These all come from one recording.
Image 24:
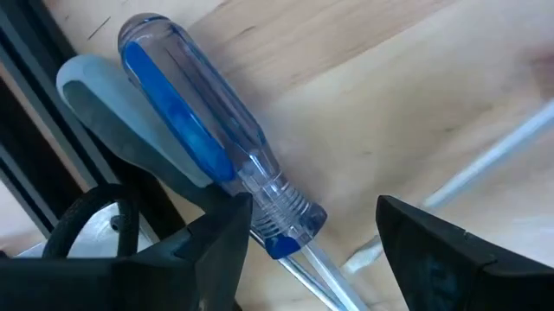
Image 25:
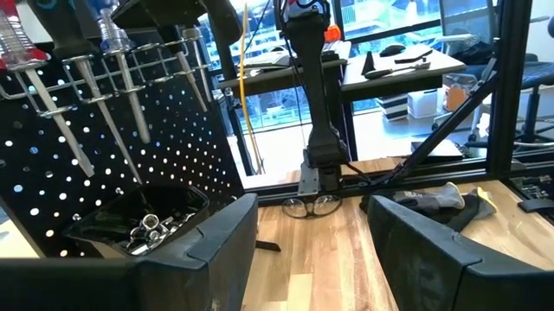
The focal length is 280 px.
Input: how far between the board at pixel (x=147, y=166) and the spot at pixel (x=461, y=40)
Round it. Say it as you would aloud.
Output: Two hundred fifty-nine centimetres.
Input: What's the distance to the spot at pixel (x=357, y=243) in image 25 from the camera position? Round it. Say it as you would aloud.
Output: Fifty-three centimetres.
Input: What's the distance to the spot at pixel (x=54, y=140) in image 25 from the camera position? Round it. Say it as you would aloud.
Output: Twenty-seven centimetres.
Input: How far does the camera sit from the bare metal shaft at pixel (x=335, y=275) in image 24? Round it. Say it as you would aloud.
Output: Thirteen centimetres.
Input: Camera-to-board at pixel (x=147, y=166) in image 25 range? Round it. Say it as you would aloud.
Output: Thirty-six centimetres.
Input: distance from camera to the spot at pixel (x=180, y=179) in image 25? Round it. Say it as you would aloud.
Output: Forty-one centimetres.
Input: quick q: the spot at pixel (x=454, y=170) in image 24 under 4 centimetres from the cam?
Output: No.
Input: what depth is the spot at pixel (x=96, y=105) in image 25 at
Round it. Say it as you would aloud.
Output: Thirty centimetres.
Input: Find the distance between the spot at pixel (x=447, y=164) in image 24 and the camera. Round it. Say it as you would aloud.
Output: Ten centimetres.
